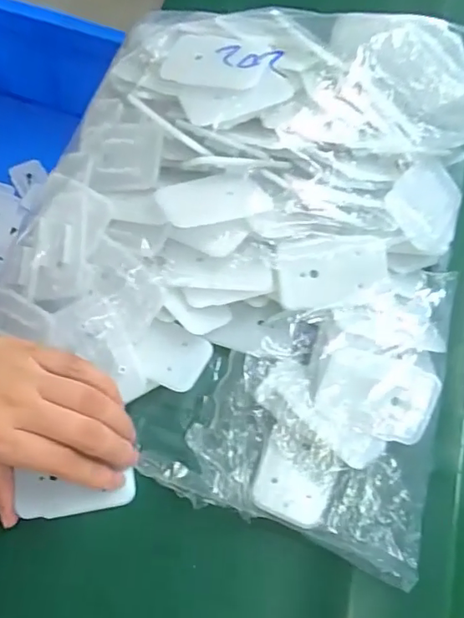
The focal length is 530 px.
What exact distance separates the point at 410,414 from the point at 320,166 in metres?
0.16

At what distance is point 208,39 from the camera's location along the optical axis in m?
0.36

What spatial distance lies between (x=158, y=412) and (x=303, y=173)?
174 millimetres

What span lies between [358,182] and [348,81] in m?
0.06

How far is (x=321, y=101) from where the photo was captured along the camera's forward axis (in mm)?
341

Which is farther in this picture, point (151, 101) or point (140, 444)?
point (151, 101)

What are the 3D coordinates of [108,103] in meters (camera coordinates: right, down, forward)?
(-0.088, -0.143, 0.381)

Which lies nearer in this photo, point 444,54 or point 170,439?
point 170,439

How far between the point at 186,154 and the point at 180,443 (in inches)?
7.38

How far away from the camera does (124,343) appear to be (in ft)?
1.04

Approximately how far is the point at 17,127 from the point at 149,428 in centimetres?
63.3

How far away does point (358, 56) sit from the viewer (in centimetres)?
35.1

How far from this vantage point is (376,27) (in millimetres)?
357

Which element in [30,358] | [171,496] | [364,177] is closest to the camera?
[30,358]

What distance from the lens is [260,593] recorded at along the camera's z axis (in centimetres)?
29.1

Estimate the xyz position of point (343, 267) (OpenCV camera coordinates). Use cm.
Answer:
(6.7, -2.4, 33.4)

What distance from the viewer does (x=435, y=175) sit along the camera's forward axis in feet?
1.19

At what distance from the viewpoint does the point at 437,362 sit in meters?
0.32

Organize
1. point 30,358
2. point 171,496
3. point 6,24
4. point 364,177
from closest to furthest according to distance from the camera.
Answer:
point 30,358, point 171,496, point 364,177, point 6,24

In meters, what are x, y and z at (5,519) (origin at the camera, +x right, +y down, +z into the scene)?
(-0.129, 0.120, 0.283)

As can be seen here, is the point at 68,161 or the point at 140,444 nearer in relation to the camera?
the point at 140,444

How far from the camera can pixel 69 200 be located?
34.4 cm

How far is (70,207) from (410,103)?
0.736 feet
